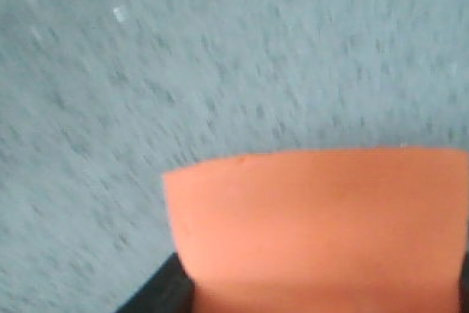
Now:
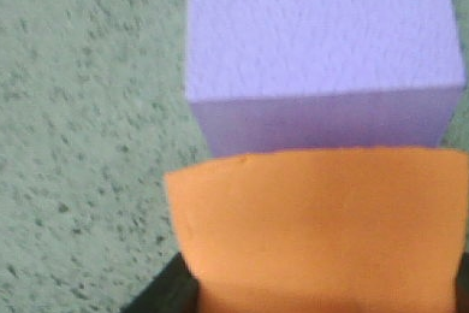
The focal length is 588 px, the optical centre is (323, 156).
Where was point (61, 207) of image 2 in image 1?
out of view
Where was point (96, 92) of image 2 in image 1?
out of view
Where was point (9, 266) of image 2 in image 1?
out of view
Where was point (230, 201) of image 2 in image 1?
moved
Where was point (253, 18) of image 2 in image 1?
out of view
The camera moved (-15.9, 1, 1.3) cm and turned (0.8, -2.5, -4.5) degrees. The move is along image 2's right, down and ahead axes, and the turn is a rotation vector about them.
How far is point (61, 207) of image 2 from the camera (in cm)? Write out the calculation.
Match in image 1: out of view, so can't triangulate
Depth by eye ~ 17.8 cm
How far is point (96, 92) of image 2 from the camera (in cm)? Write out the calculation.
Match in image 1: out of view, so can't triangulate
Depth by eye ~ 19.3 cm
